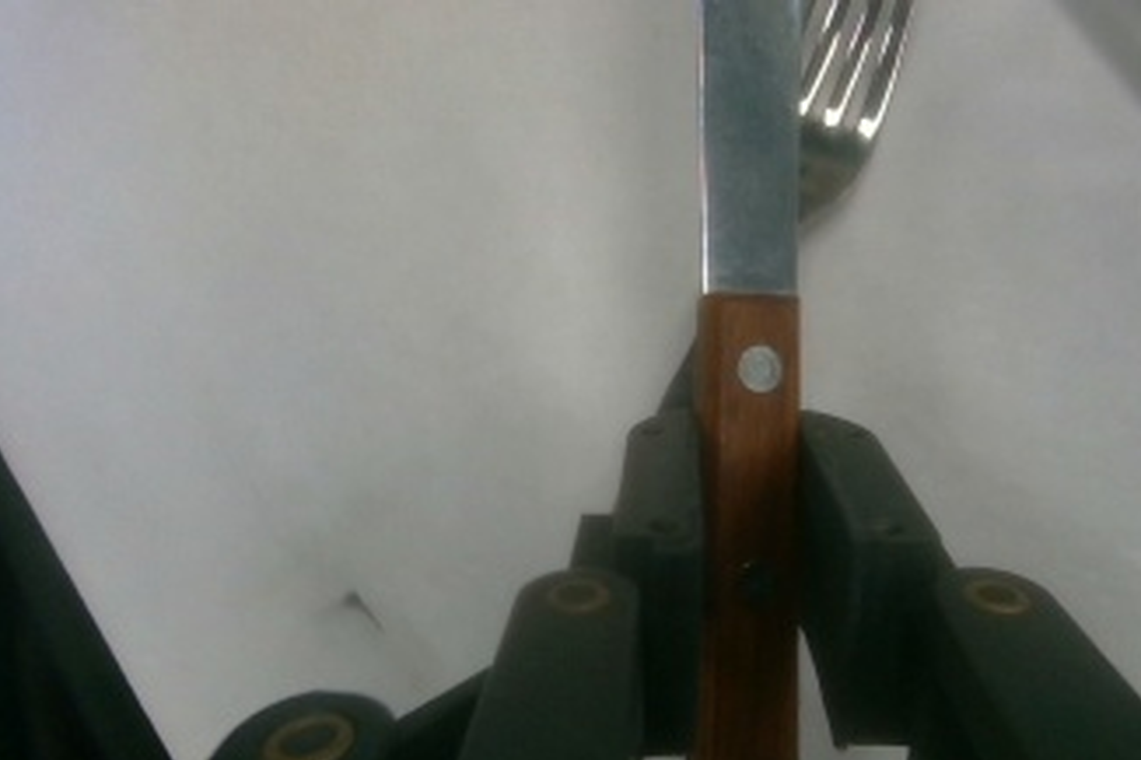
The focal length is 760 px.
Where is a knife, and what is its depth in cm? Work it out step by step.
Pixel: (743, 758)
Edge pixels: (701, 420), (796, 420)
Size in pixels = 796 - 701 = 95 px
Physical size ≈ 1.1 cm
Depth = focal length × physical size / size in pixels = 760 × 1.1 / 95 = 8.8 cm
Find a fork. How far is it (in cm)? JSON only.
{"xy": [831, 138], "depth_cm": 14.3}
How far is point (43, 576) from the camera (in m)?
0.148
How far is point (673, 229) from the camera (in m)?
0.145
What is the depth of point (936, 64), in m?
0.144
